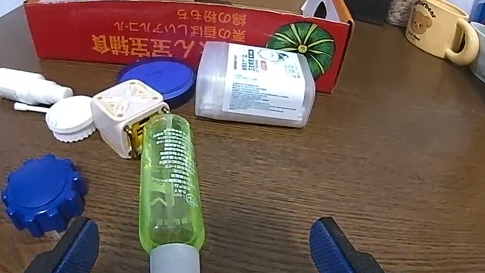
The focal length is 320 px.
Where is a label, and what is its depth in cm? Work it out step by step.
Pixel: (253, 88)
Edges: (225, 78), (305, 86)
Apparent size = sqrt((305 - 225)**2 + (86 - 78)**2) = 80 px
Physical size ~ 5.5 cm
Distance = focal length * physical size / apparent size = 320 * 5.5 / 80 = 22.0 cm
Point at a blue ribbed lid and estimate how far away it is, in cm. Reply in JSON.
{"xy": [43, 193], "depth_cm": 16.0}
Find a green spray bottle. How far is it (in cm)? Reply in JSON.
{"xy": [170, 180], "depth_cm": 15.4}
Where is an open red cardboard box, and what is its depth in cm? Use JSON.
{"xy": [159, 42], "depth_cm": 27.5}
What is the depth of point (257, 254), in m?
0.15
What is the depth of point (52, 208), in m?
0.15
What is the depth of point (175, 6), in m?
0.25
